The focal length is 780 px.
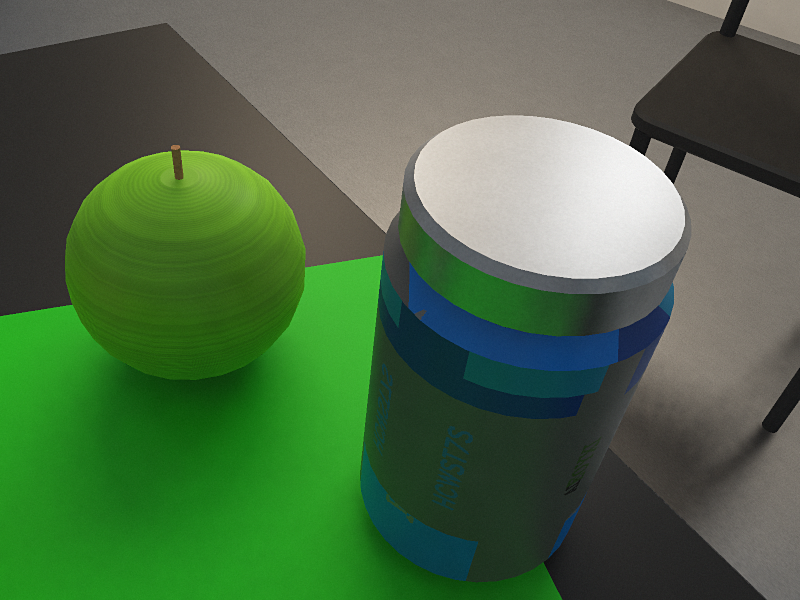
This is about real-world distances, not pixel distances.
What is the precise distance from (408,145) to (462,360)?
1774 mm

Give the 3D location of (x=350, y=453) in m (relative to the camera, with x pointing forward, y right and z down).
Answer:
(0.242, -0.015, 0.048)

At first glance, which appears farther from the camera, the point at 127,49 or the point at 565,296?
the point at 127,49

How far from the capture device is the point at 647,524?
0.771 feet

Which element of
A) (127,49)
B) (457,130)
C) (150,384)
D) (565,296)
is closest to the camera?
(565,296)

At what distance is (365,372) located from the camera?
267 millimetres

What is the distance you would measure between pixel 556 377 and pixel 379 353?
47 millimetres

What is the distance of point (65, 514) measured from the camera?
0.717 feet

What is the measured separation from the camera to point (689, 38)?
249.4 centimetres

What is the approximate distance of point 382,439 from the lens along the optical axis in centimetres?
19.3

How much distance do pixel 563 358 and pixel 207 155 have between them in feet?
0.457

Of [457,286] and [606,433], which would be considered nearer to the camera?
[457,286]

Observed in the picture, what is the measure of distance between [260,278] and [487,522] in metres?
0.093

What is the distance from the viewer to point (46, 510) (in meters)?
0.219

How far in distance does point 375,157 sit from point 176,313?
1.654 meters

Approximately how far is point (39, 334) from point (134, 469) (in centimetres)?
6.8

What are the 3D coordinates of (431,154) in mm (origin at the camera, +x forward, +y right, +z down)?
(163, 7, -31)

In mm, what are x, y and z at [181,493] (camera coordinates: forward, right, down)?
(227, -64, 57)

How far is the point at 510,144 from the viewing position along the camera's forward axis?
0.169 metres

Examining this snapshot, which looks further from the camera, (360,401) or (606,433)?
(360,401)

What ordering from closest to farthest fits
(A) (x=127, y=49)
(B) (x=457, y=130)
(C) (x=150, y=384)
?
1. (B) (x=457, y=130)
2. (C) (x=150, y=384)
3. (A) (x=127, y=49)

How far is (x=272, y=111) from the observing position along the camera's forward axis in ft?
6.354

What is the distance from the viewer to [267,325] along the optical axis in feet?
0.763
